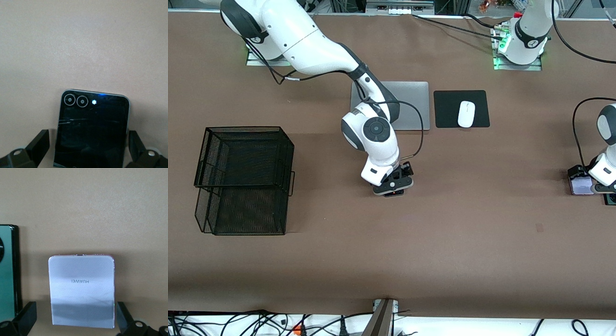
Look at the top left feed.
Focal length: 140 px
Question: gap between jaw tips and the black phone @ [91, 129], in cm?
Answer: 3.0 centimetres

